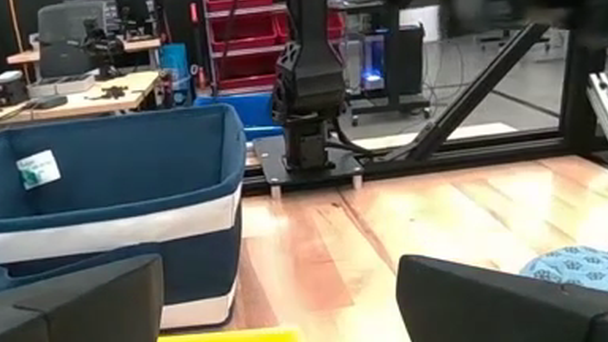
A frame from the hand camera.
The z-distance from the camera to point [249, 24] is 3789 millimeters.
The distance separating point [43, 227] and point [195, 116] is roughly 303 millimeters.
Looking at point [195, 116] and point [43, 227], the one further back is point [195, 116].
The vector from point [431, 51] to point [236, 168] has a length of 3658 millimeters.
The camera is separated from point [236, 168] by 399 millimeters.
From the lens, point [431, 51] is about 3832 millimeters away.
